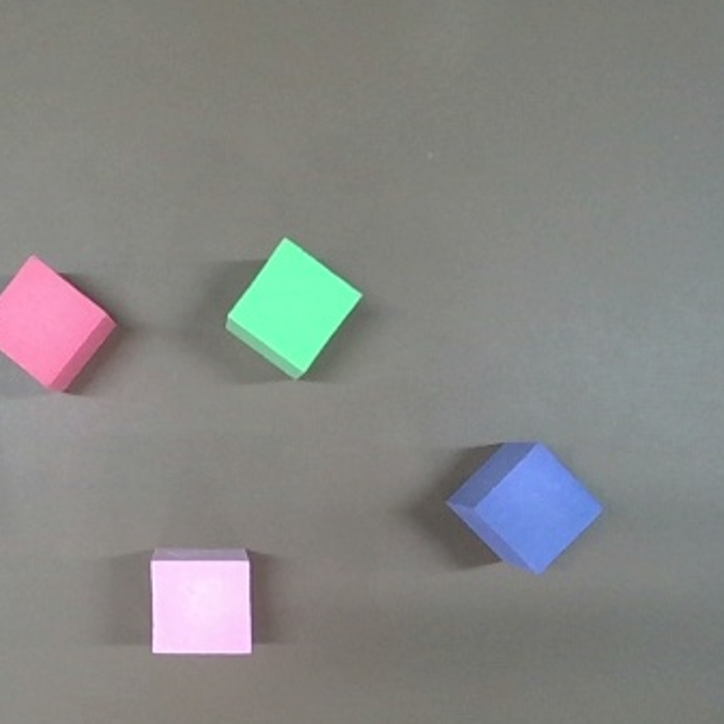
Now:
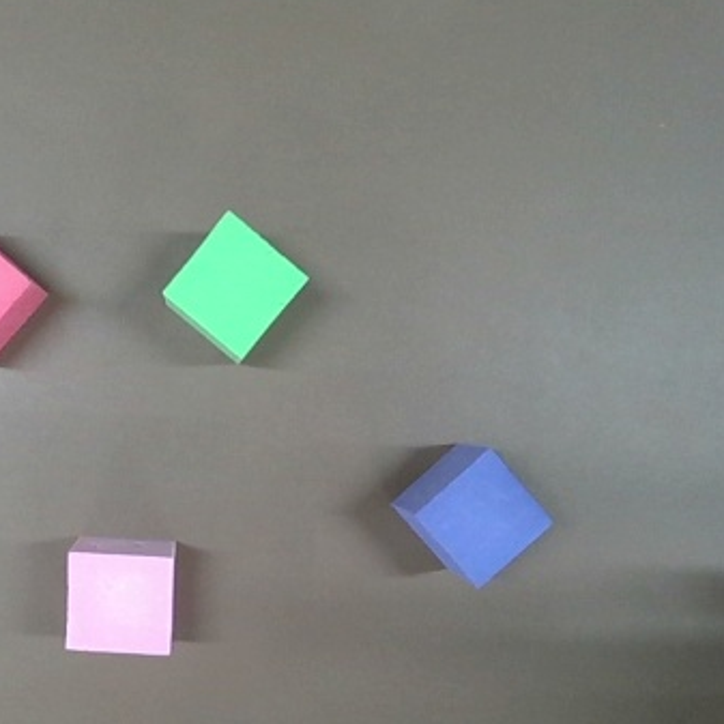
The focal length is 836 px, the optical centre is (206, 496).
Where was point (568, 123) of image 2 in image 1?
[589, 140]
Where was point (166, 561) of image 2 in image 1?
[242, 564]
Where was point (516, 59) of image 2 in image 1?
[537, 84]
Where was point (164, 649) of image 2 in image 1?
[245, 648]
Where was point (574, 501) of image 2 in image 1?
[620, 490]
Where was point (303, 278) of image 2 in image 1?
[357, 295]
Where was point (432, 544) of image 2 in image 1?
[489, 537]
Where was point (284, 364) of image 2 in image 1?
[340, 377]
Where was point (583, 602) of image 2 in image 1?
[635, 586]
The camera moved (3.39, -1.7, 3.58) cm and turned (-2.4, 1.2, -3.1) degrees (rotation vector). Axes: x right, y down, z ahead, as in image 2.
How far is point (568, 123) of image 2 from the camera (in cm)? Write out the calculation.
Same point in image 1: (589, 140)
Lens distortion: small
Without the rotation = (589, 140) rotated by (2.4, -1.2, 3.1) degrees = (595, 123)
Shift in x = 595 - 568 = 27 px
Pixels from centre = 595 - 206 = 389 px
Depth = (focal length * move right - pixels from centre * move ahead) / shift = (836 * 3.39 - 389 * 3.58) / 27 = (2834.04 - 1392.62) / 27 = 1441.42 / 27 = 53.4 cm
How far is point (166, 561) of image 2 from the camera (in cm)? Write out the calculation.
Same point in image 1: (242, 564)
Lens distortion: small
Without the rotation = (242, 564) rotated by (2.4, -1.2, 3.1) degrees = (222, 530)
Shift in x = 222 - 166 = 56 px
Pixels from centre = 222 - 206 = 16 px
Depth = (focal length * move right - pixels from centre * move ahead) / shift = (836 * 3.39 - 16 * 3.58) / 56 = (2834.04 - 57.28) / 56 = 2776.76 / 56 = 49.6 cm
